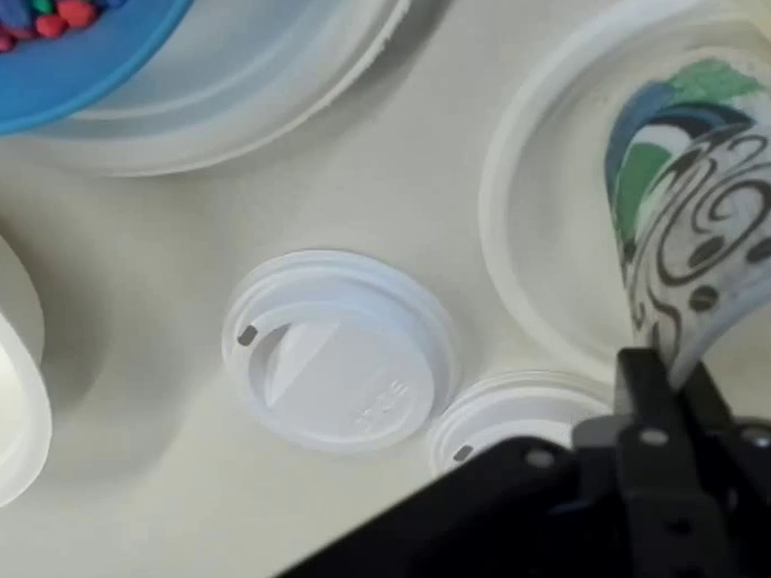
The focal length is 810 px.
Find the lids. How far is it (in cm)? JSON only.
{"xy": [341, 356], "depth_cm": 29.7}
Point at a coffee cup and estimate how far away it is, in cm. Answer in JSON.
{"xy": [767, 198], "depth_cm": 15.6}
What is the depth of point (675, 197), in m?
0.177
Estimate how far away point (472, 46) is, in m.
0.240
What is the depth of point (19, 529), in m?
0.393
